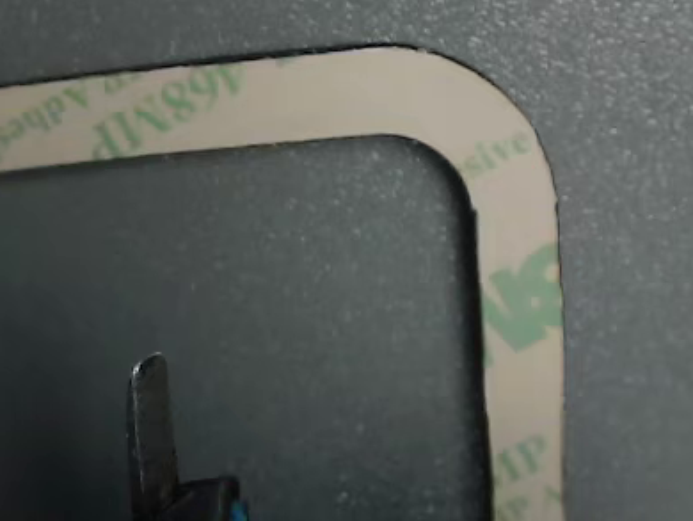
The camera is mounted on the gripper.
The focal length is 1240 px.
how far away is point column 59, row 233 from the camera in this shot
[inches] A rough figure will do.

Its depth is about 6 inches.

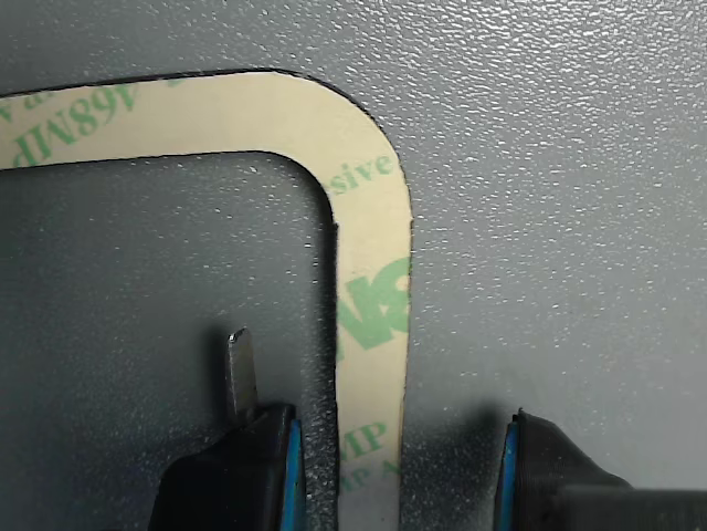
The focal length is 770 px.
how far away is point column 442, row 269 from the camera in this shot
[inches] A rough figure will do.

Its depth is about 5 inches.

